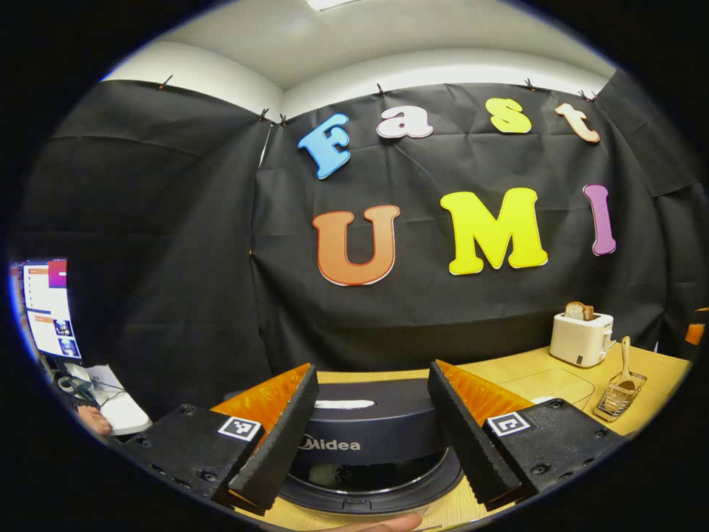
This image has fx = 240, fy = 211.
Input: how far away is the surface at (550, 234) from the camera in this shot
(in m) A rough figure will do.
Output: Around 0.53 m
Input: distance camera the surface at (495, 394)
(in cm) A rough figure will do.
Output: Around 8 cm
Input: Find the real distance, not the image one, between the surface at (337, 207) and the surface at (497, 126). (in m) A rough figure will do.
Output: Around 0.69 m
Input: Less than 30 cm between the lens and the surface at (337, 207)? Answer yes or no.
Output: No
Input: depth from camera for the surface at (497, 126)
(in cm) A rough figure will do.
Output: Around 59 cm
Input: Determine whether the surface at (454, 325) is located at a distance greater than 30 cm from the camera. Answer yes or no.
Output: Yes
